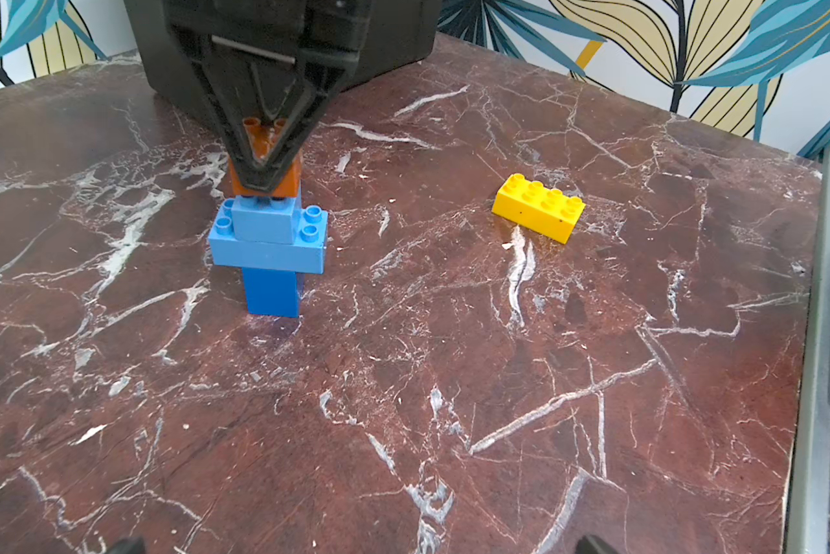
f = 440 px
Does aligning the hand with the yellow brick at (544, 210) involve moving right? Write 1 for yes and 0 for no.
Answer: 1
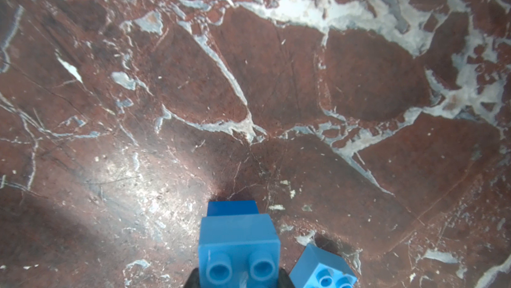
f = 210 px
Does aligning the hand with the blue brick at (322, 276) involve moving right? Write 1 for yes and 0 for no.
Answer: 1
